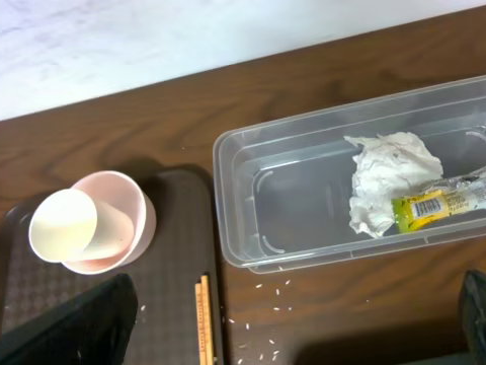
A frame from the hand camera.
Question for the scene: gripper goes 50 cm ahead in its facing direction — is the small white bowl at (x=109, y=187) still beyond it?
No.
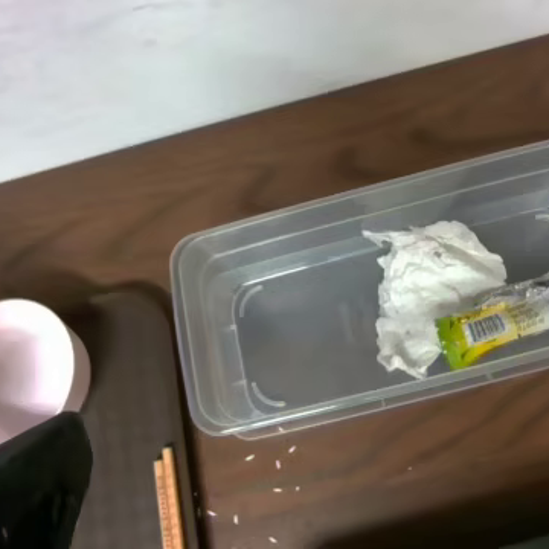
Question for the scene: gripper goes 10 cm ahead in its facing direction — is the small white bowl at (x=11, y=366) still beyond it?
Yes.
